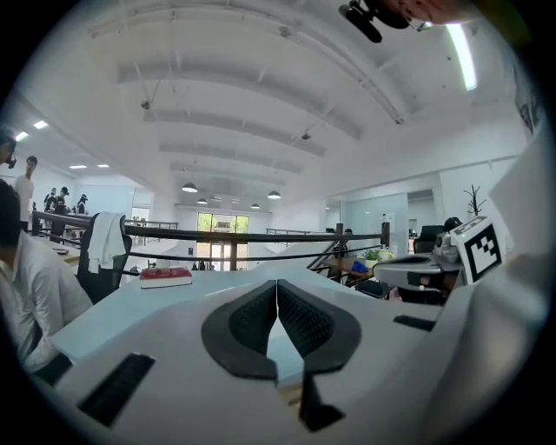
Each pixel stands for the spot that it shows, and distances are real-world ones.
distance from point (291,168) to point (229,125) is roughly 3.16 m
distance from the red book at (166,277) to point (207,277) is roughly 0.25 m
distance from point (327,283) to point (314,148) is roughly 4.58 m
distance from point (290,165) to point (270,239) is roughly 4.93 m
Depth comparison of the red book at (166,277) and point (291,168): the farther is point (291,168).
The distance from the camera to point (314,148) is 4.17 m.
